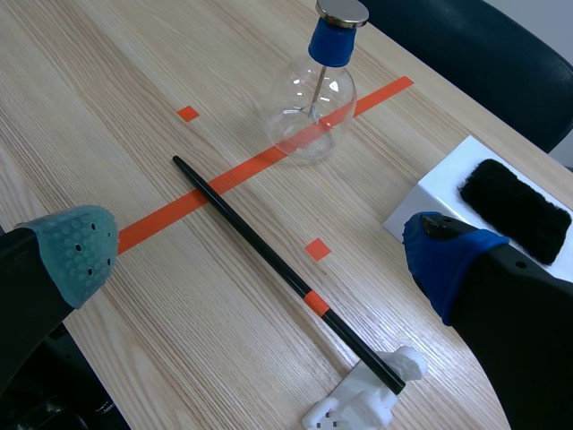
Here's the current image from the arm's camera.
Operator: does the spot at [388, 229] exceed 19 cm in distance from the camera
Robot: Yes
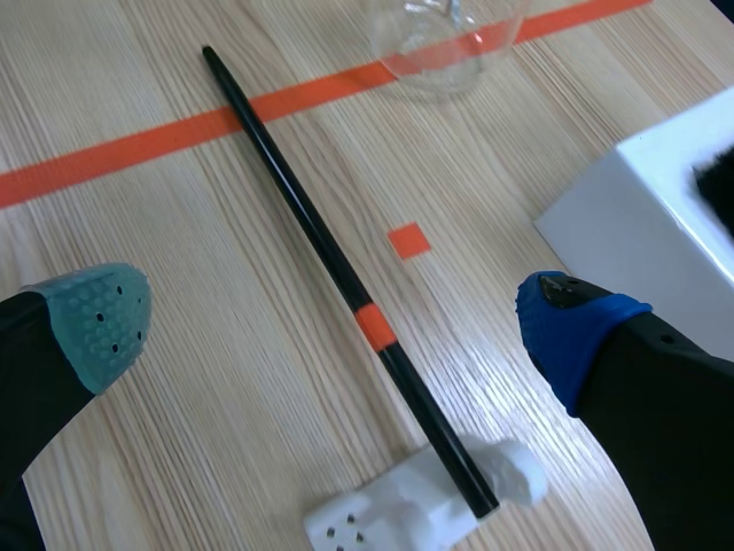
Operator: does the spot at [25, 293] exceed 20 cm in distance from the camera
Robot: No
